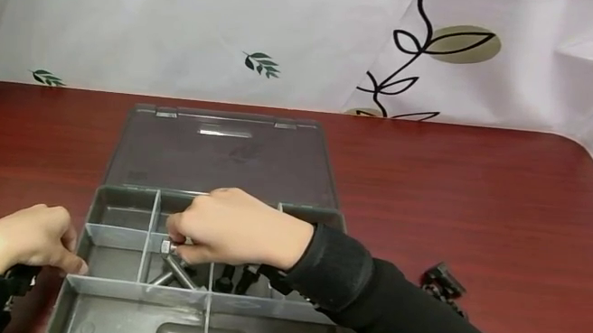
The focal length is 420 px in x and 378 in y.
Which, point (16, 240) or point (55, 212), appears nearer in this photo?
point (16, 240)

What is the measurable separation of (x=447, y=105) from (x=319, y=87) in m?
0.19

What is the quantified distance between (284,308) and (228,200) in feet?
0.50

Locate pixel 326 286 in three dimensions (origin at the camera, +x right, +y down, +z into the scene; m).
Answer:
(0.020, 0.099, 0.333)

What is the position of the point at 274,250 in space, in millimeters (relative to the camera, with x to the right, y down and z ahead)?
(-18, 73, 339)

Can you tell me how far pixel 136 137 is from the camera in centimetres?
63.0

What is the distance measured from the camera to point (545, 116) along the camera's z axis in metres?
0.72

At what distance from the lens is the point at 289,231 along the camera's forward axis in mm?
349

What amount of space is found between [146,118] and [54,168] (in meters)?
0.17

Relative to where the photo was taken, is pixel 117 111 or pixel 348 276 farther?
pixel 117 111

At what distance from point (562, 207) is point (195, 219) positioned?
538 mm

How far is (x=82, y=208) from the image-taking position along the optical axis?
49.5cm

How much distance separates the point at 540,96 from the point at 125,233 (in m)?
0.61

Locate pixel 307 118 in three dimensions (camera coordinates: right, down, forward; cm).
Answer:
(1.6, -8.6, 69.5)

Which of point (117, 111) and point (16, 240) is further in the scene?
point (117, 111)

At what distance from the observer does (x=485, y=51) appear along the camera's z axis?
59.9 centimetres

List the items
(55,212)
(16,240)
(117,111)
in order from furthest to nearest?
(117,111) > (55,212) > (16,240)

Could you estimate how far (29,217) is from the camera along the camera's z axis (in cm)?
33.4

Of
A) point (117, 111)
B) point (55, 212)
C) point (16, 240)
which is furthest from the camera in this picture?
point (117, 111)

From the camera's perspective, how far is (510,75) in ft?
2.10

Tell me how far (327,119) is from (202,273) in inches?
13.93

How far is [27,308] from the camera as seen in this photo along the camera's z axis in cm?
40.5

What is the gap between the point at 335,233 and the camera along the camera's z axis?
0.35m
